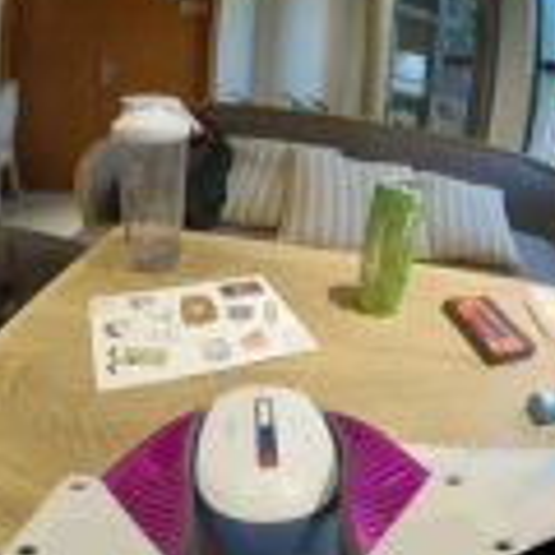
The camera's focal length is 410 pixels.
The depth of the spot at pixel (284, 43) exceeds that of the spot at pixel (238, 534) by 2.419 metres.
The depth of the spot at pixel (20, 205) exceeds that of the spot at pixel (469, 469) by 2.451 metres.
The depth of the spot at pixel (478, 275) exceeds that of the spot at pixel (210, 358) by 0.215 metres.
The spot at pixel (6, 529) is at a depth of 0.185 metres.
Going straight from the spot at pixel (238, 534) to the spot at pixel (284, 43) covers 2.966 metres.
